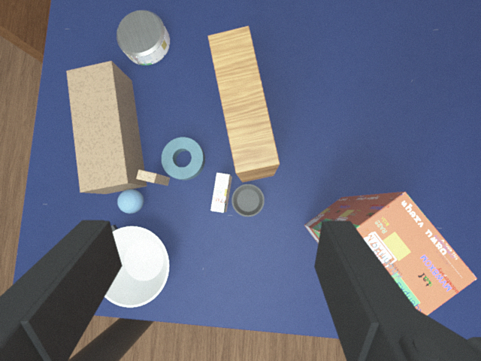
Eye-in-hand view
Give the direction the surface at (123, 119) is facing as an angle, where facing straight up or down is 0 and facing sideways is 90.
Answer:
90°
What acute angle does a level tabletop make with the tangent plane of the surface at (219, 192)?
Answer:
0°
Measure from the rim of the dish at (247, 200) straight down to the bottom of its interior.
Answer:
0.7 centimeters
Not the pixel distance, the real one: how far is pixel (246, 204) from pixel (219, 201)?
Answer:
5.4 centimeters
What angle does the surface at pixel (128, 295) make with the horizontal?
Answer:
63°
